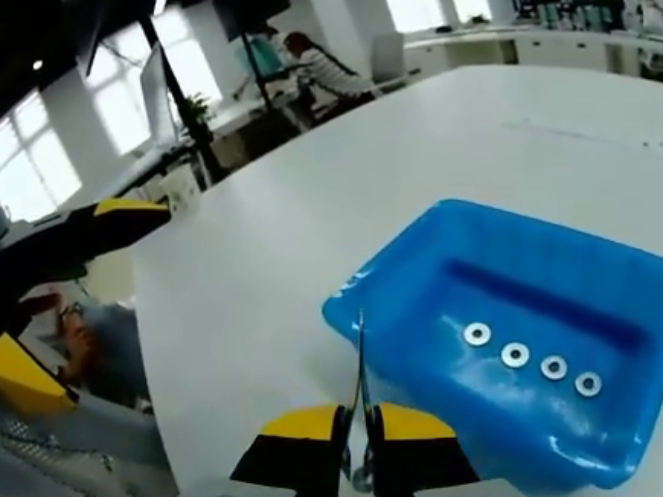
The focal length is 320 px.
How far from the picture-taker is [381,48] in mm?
1864

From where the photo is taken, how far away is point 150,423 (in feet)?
0.68

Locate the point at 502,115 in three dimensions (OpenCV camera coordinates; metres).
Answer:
(0.287, -0.229, 0.459)

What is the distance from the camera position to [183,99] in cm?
72.7

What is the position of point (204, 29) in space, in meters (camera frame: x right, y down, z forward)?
(-1.725, -2.865, 3.297)

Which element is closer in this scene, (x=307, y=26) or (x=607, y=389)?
(x=607, y=389)

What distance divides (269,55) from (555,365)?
1888 mm

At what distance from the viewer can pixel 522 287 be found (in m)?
0.18

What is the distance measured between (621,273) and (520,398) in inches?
3.51

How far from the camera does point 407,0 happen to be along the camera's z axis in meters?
3.96

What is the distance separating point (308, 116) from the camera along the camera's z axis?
219.3cm

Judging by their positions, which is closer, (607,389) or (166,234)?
(607,389)

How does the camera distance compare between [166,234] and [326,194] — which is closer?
[326,194]

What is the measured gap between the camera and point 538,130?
14.79 inches

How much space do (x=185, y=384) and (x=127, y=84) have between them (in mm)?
4274

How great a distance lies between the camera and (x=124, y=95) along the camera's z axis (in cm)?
305.4

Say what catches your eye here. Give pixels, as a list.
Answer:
- container (608, 445)

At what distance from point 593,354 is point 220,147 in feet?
9.66
